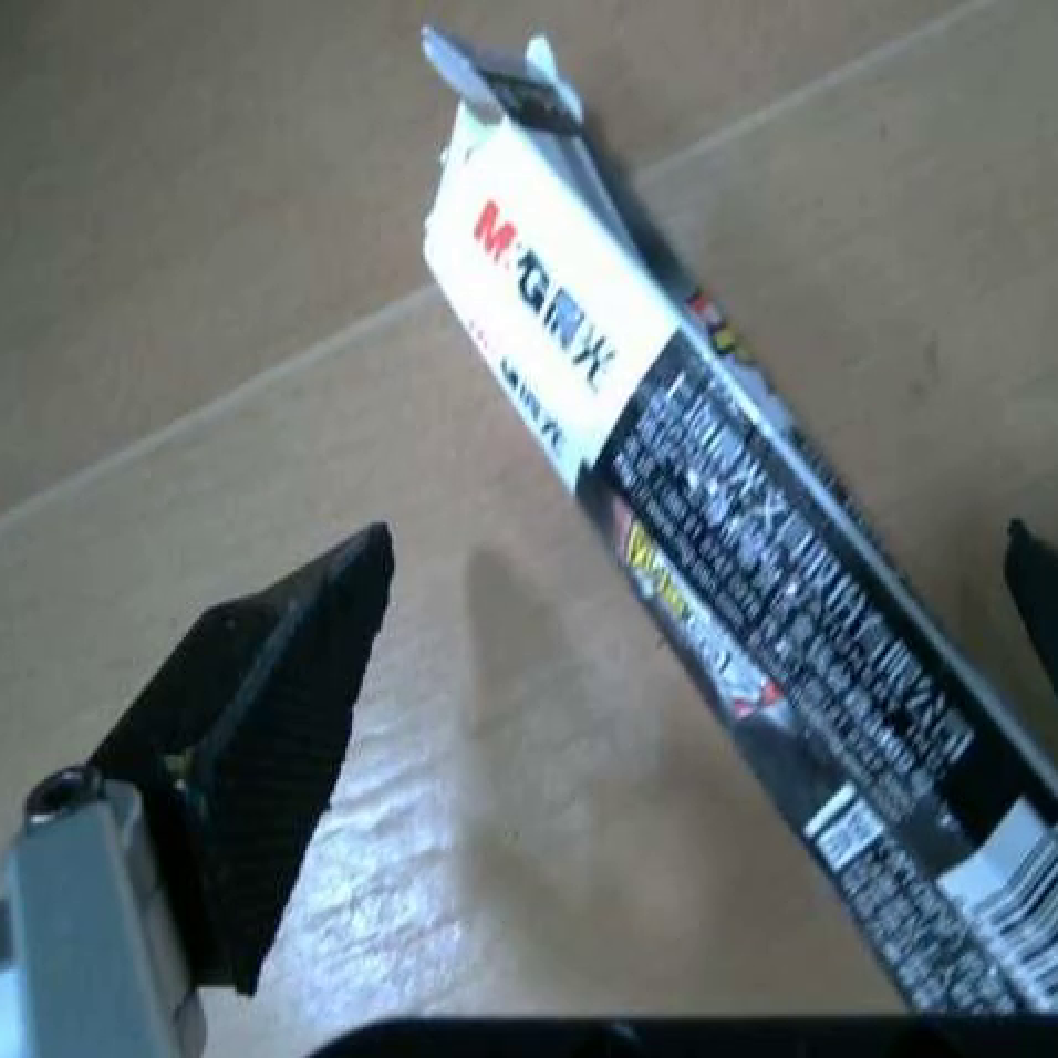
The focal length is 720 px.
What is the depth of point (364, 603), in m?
0.108
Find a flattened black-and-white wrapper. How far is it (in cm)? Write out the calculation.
Position in the image: (760, 600)
Edge pixels: (691, 671), (874, 535)
Apparent size = sqrt((874 - 691)^2 + (671 - 535)^2) = 228 px
True size ≈ 3.6 cm
Depth = focal length * true size / apparent size = 720 * 3.6 / 228 = 11.4 cm
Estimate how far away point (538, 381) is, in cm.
11.9
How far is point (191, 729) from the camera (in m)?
0.072
